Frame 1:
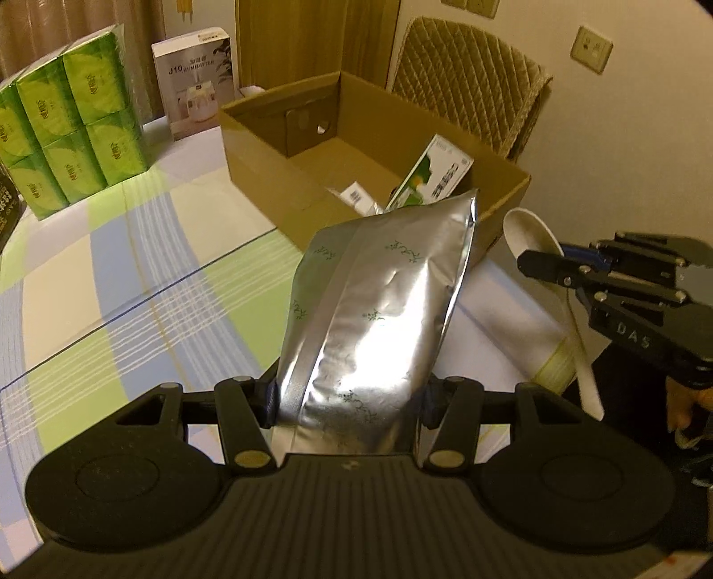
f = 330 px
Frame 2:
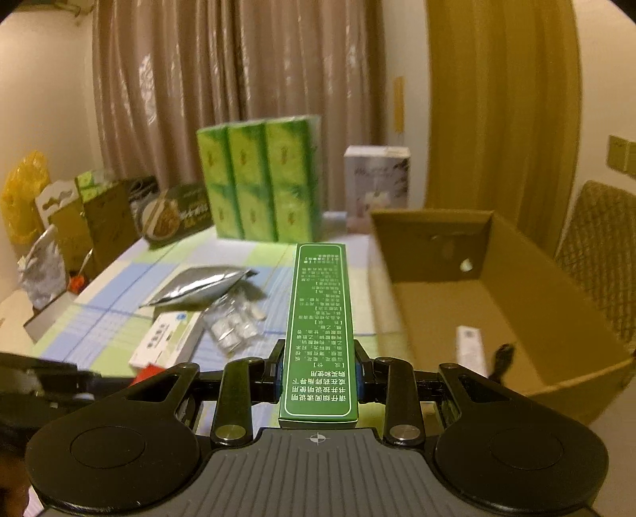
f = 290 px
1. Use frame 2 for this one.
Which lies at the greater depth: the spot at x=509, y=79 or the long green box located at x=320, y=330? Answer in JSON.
{"result": "spot at x=509, y=79"}
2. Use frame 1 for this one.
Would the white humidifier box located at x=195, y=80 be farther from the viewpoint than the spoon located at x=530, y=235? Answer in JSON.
{"result": true}
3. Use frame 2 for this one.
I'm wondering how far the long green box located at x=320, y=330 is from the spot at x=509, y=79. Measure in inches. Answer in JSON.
{"result_in": 32.7}
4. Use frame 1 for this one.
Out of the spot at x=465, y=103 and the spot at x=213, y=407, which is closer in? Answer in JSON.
{"result": "spot at x=213, y=407"}
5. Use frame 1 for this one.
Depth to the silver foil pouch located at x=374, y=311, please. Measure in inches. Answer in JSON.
{"result_in": 4.7}
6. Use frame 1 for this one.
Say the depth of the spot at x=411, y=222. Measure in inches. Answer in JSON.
{"result_in": 5.2}
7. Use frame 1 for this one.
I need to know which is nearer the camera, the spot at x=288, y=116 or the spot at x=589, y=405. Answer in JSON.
{"result": "spot at x=589, y=405"}
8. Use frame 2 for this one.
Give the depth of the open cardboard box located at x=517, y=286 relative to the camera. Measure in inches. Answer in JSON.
{"result_in": 13.9}
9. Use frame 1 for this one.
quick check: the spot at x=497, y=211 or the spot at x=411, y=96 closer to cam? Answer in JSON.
{"result": "spot at x=497, y=211"}
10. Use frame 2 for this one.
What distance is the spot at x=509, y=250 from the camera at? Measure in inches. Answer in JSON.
{"result_in": 14.6}
